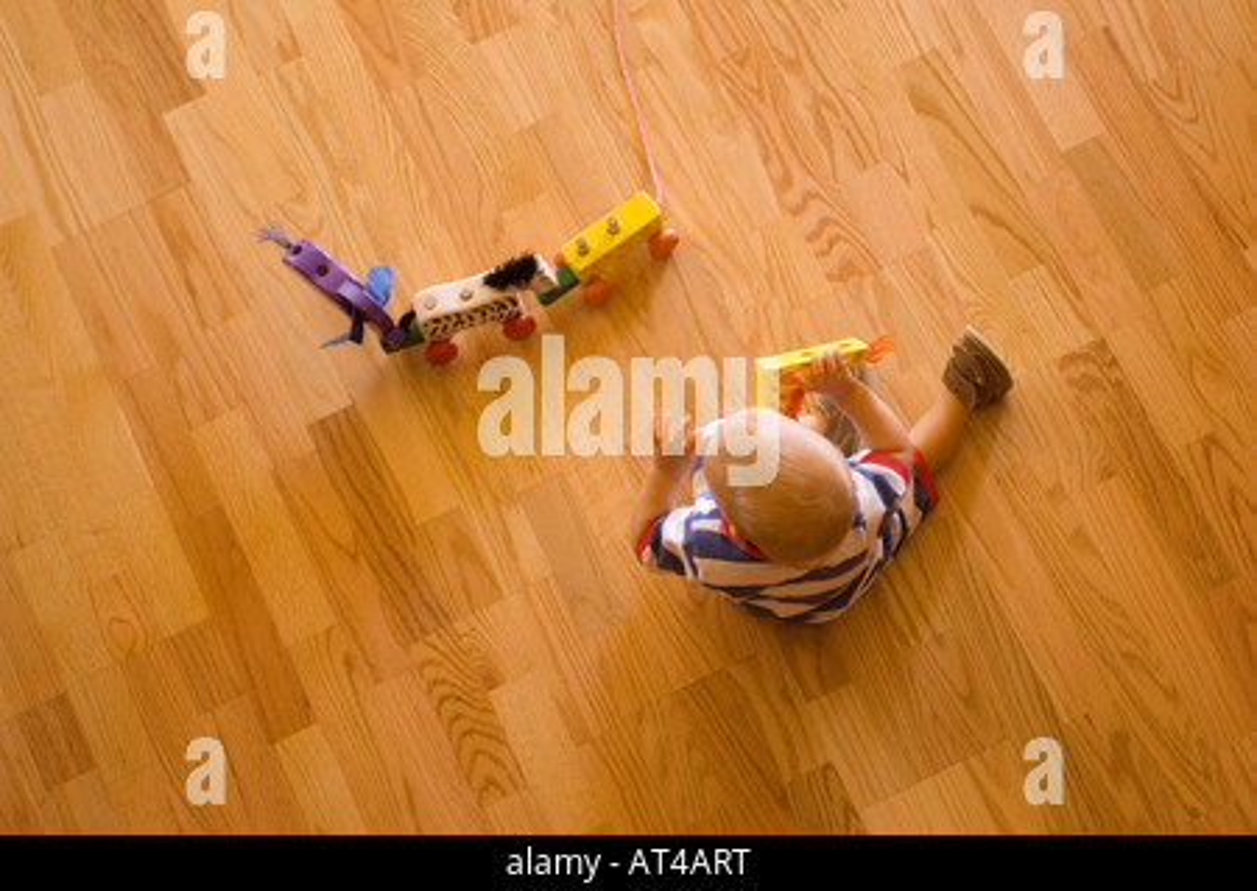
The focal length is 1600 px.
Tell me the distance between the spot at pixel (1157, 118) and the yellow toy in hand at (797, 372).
54 cm
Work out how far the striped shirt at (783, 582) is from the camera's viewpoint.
167 cm
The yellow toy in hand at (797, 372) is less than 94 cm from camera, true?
no
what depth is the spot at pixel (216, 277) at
192 cm
